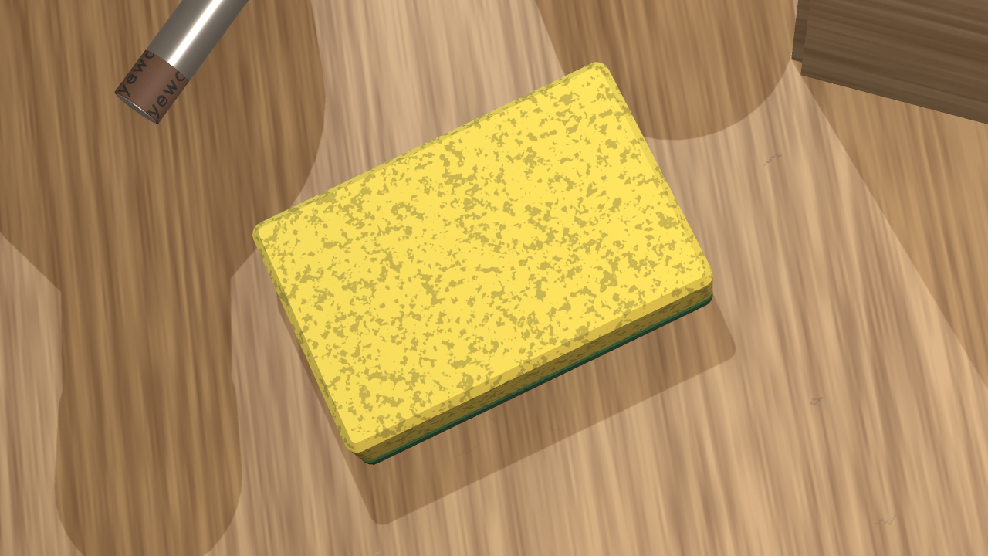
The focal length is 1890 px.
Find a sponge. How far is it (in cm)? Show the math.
Position in the image: (483, 264)
Endpoints: (303, 350), (664, 176)
Size in pixels = √((664 − 303)² + (350 − 176)²) = 401 px
Real size ≈ 9.9 cm
Depth = focal length × real size ÷ size in pixels = 1890 × 9.9 ÷ 401 = 46.7 cm
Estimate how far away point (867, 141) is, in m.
0.491
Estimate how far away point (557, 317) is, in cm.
46.4
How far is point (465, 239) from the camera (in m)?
0.472
